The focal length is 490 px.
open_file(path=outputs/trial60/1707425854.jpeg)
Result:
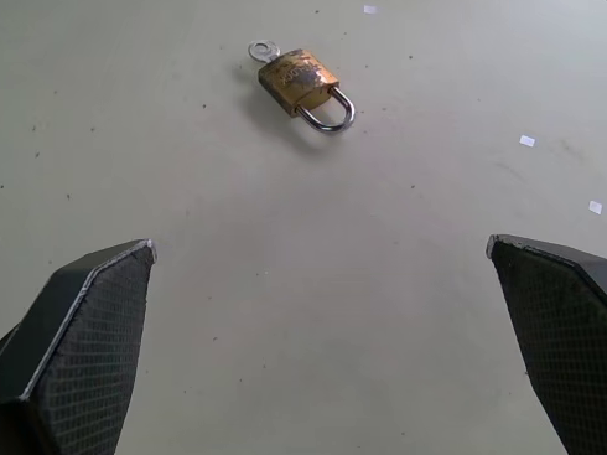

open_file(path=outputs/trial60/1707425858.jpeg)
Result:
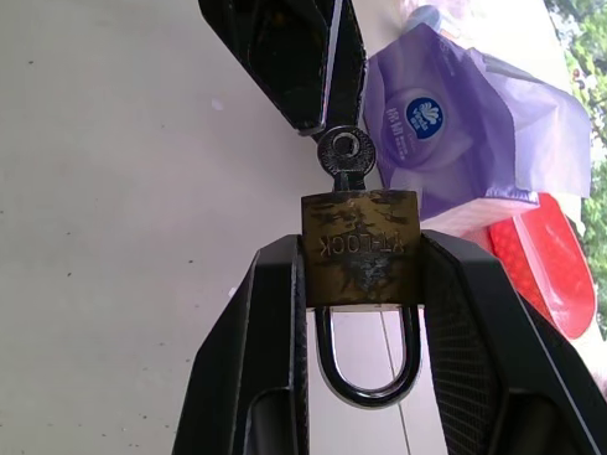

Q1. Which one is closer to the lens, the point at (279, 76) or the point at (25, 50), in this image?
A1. The point at (279, 76) sits closer.

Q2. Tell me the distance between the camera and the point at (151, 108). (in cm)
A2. About 20.8 centimeters from the camera.

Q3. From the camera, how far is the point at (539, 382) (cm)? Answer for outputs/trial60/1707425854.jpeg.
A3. 8.6 centimeters or so.

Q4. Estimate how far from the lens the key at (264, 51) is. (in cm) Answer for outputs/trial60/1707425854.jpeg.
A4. Its depth is about 21.6 centimeters.

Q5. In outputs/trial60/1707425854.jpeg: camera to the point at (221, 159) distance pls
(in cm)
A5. 18.9 centimeters from the camera.

